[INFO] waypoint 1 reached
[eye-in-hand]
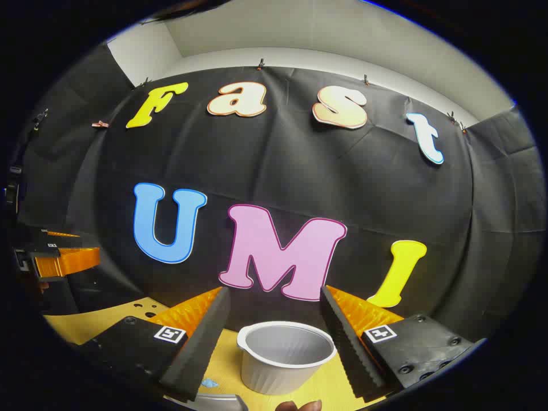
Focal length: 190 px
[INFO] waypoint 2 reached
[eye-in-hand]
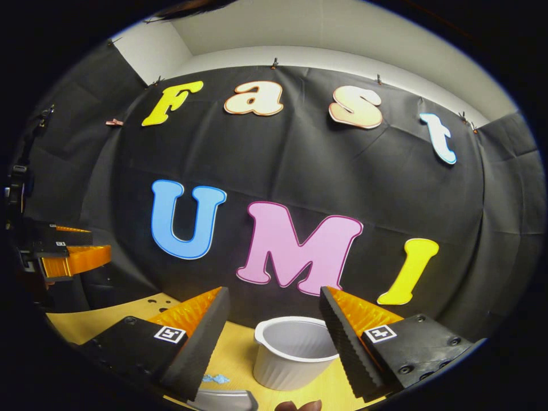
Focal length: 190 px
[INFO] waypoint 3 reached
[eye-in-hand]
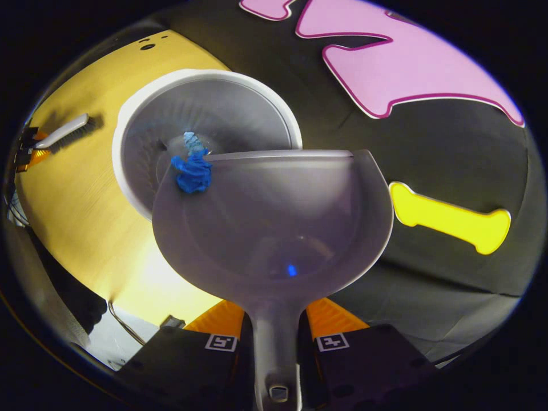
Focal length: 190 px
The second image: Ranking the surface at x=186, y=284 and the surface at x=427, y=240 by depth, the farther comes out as the surface at x=186, y=284.
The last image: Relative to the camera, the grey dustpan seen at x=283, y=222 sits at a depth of 0.16 m.
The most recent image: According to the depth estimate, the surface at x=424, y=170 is 0.23 m from the camera.
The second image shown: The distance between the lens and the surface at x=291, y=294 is 0.53 m.
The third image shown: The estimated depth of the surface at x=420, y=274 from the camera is 0.46 m.
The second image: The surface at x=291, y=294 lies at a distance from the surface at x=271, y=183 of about 0.41 m.
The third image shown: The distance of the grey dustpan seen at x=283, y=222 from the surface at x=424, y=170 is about 0.27 m.
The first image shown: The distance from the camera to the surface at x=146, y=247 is 0.55 m.
